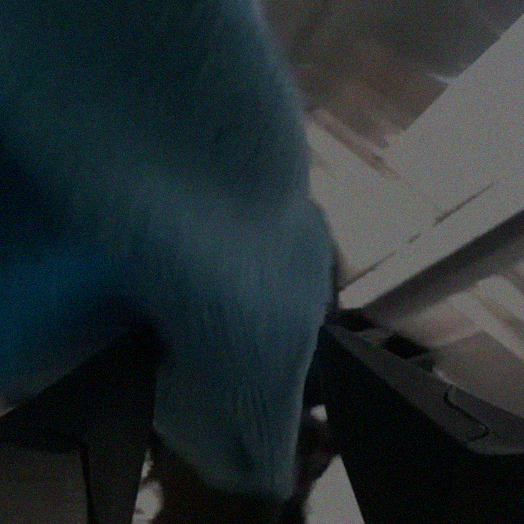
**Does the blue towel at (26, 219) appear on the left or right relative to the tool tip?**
Left.

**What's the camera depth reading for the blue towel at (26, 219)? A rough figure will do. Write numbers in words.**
Four inches.

